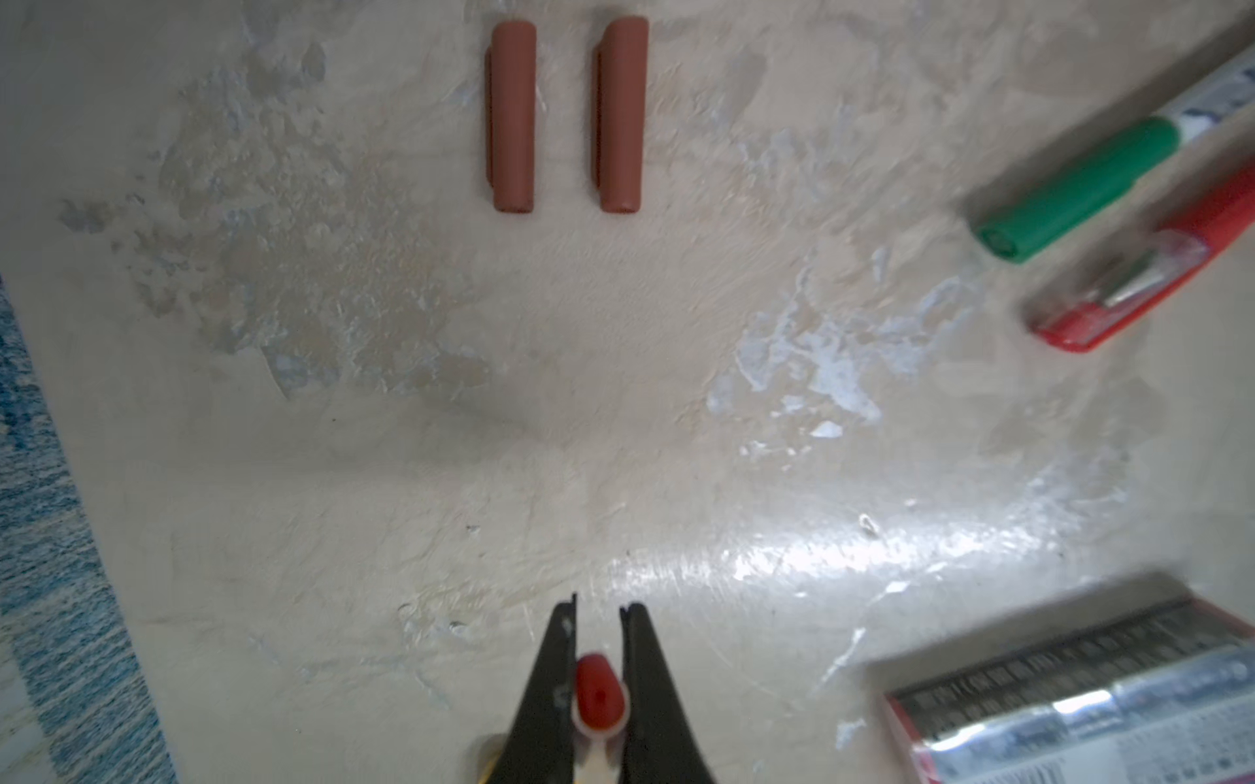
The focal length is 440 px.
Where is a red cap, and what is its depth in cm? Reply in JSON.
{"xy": [599, 690], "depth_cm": 6.9}
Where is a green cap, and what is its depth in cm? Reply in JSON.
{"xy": [1100, 178], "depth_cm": 10.5}
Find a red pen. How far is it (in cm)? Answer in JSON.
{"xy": [1118, 295], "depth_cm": 11.2}
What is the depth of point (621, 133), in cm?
11.3
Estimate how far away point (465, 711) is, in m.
0.157
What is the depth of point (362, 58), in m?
0.124
